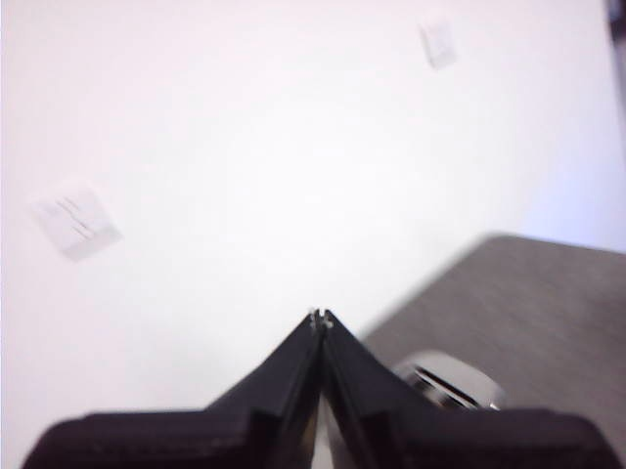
Guess how far the point at (65, 77) is from the lens. Round it.

approx. 65 centimeters

Guess how far the point at (45, 297) is from the lens. Round it.

approx. 68 centimeters

Guess how far the point at (406, 319) is from the lens. Round it.

approx. 99 centimeters

Guess how far the point at (558, 261) is from the lens. Round it.

approx. 98 centimeters

